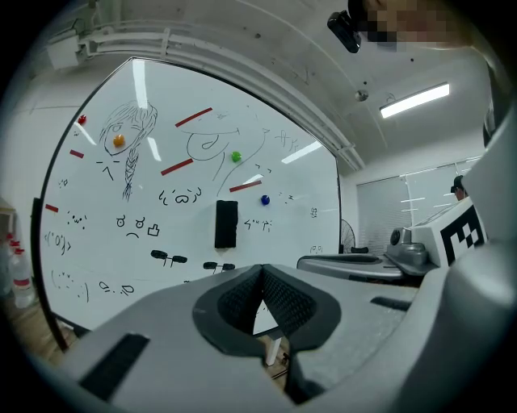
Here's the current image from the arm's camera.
Operator: What does the eraser at (226, 224) measure across?
Robot: Roughly 5.0 cm
Operator: How far back from the lens is the eraser at (226, 224)?
Robot: Roughly 27.0 cm
Operator: What's the biggest dimension of the eraser at (226, 224)?
Robot: Roughly 10.8 cm
